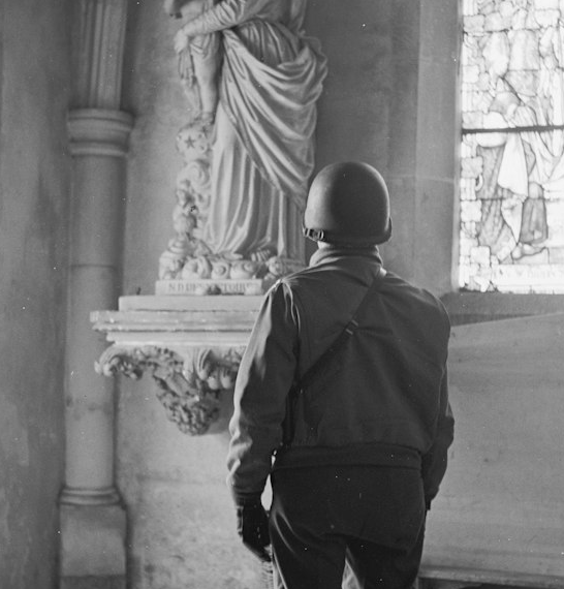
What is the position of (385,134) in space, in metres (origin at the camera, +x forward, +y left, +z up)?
(6.45, -0.47, 0.72)

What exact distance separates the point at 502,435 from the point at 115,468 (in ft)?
6.92

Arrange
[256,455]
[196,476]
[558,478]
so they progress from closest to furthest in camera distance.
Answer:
[256,455]
[558,478]
[196,476]

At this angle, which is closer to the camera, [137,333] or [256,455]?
[256,455]

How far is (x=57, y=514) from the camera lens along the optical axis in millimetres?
6687

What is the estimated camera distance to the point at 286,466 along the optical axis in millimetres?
3631

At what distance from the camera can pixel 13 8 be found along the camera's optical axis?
6318mm

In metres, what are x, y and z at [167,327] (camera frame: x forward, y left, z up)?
(6.00, 0.48, -0.14)

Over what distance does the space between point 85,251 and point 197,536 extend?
145 centimetres

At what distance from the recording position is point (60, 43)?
22.0ft

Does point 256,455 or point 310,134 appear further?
point 310,134

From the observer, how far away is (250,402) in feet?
11.8

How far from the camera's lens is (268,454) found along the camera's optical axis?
11.7 feet

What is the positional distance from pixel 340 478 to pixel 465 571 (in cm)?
197

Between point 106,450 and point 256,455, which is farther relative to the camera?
point 106,450

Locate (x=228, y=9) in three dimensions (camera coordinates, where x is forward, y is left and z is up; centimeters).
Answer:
(604, 23, 121)

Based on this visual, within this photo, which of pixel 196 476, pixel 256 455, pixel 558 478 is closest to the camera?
pixel 256 455

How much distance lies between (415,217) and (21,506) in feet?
7.23

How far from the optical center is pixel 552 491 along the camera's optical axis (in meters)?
5.47

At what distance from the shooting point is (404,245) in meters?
6.41

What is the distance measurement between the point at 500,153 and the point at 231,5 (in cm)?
149

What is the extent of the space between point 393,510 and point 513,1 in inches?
145

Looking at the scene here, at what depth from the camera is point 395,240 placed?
642cm
